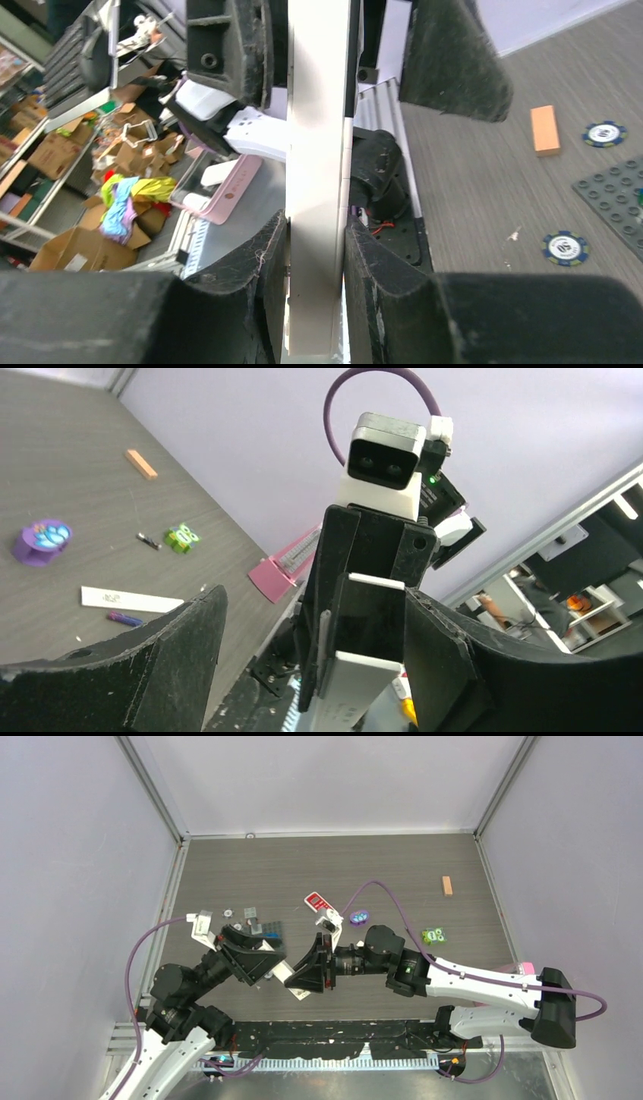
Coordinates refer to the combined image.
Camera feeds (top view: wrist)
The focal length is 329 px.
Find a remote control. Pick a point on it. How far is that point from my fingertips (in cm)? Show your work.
Where the fingertips would meet: pixel (316, 220), depth ≈ 14.9 cm
Remote control: pixel (319, 136), depth ≈ 11.5 cm
Ahead = object depth - fingertip depth = 11.5 - 14.9 = -3.4 cm
Right of the fingertips ≈ 0.1 cm
Down from the fingertips ≈ -3.3 cm
Straight-line distance = √(ahead² + right² + down²) = √((-3.4)² + 0.1² + (-3.3)²) = 4.7 cm
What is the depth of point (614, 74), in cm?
43.0
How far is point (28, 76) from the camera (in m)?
3.14
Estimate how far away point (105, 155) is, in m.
3.18
